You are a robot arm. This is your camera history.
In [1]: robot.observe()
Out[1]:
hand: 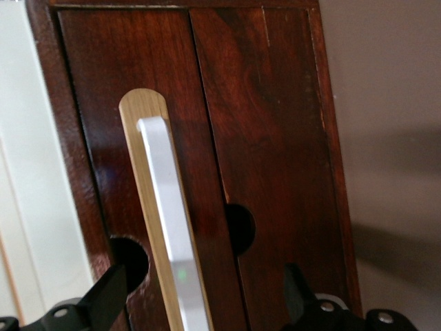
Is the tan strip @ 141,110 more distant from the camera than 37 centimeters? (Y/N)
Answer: N
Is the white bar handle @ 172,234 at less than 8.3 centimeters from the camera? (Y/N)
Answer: N
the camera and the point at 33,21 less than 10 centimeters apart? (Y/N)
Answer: N
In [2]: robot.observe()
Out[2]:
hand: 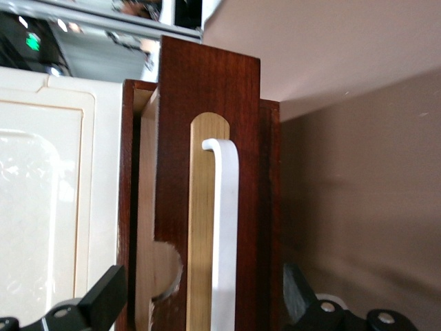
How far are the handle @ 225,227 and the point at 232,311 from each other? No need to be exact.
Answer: Approx. 5 centimeters
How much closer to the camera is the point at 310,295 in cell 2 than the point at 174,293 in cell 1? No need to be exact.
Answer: 6 centimeters
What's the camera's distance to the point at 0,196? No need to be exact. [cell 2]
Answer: Approx. 26 centimeters
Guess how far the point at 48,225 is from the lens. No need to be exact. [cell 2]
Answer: Approx. 27 centimeters
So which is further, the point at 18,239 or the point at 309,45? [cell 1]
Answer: The point at 309,45
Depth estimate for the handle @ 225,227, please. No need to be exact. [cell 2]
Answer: Approx. 16 centimeters
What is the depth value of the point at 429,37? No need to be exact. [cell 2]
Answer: Approx. 19 centimeters
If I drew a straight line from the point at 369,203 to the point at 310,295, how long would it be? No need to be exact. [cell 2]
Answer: Approx. 16 centimeters
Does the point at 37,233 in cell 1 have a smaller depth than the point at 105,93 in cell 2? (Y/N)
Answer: Y
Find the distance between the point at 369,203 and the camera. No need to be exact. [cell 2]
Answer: Approx. 24 centimeters
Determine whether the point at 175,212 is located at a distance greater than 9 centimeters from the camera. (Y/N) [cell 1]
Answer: Y
